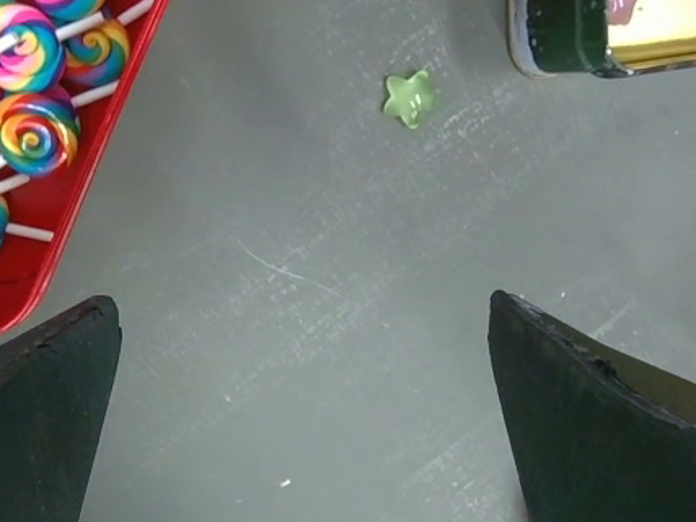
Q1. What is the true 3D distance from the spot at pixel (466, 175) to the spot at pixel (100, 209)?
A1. ~14.4 cm

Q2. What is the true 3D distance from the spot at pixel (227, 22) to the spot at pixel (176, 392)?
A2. ~14.2 cm

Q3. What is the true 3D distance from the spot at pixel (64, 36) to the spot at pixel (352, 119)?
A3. ~10.6 cm

